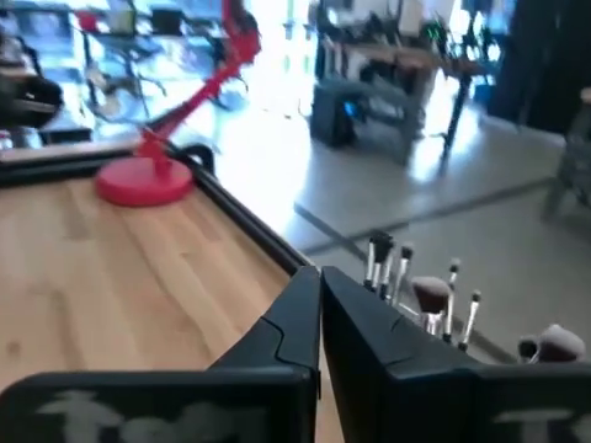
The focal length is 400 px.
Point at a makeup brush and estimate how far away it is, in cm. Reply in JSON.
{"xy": [429, 287], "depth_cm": 28.7}
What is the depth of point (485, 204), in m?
2.773
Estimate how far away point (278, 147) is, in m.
3.524
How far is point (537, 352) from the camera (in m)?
0.238
